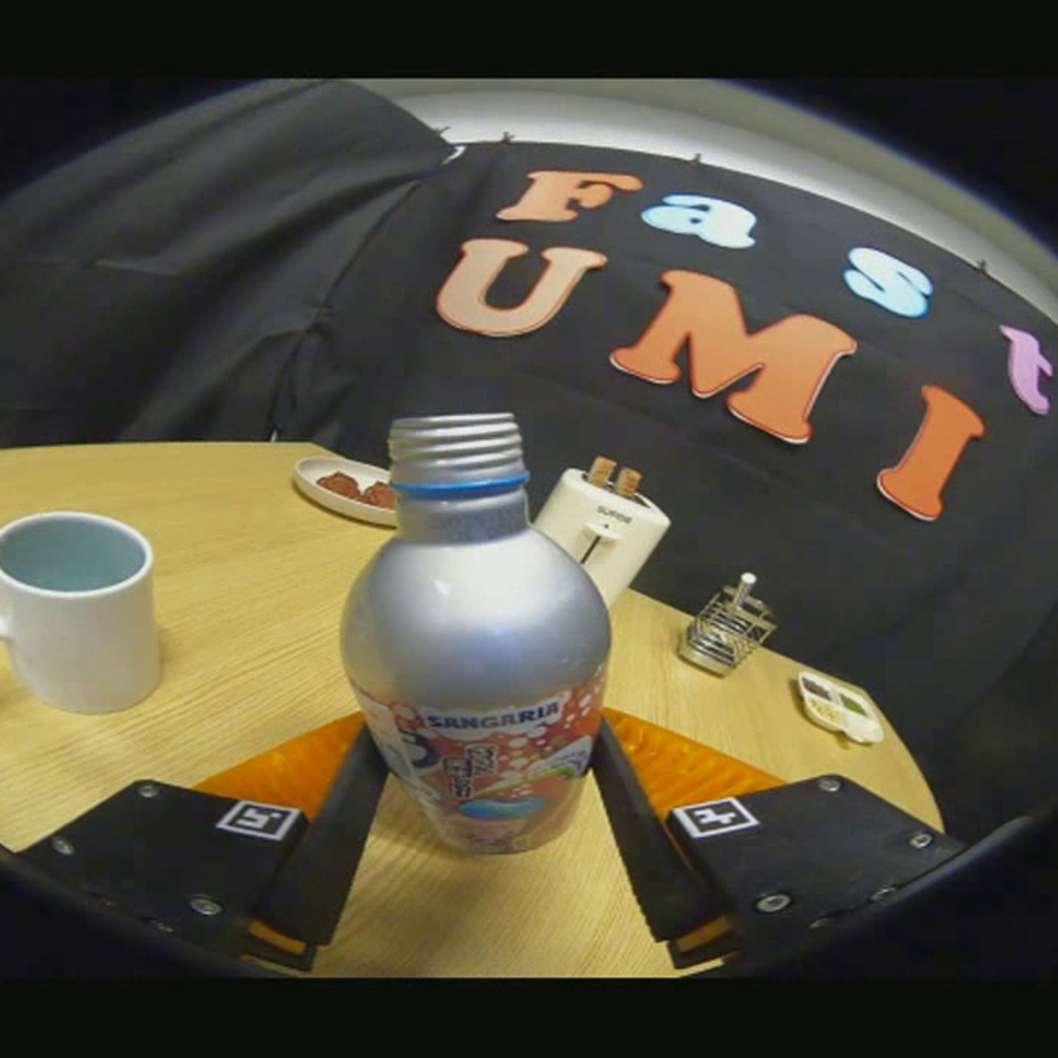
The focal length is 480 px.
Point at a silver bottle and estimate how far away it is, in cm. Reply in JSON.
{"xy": [475, 632], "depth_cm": 9.5}
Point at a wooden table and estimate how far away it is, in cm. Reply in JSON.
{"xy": [228, 588], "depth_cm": 33.3}
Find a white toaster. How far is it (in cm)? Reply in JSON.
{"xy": [603, 529], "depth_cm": 50.4}
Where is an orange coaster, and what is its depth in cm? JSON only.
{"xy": [272, 779], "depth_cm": 9.7}
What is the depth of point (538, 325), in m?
0.801
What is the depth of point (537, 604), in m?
0.099
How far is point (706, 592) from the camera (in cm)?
80.9
